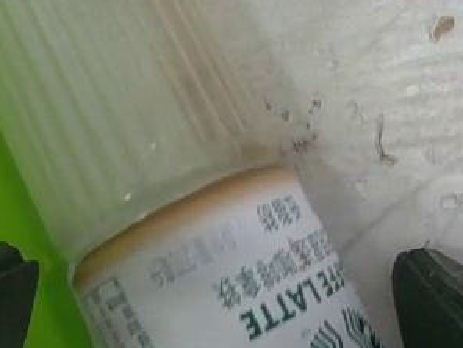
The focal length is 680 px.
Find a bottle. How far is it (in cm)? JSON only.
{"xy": [224, 312], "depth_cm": 11.6}
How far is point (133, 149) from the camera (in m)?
0.127
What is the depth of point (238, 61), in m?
0.167
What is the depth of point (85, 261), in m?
0.127
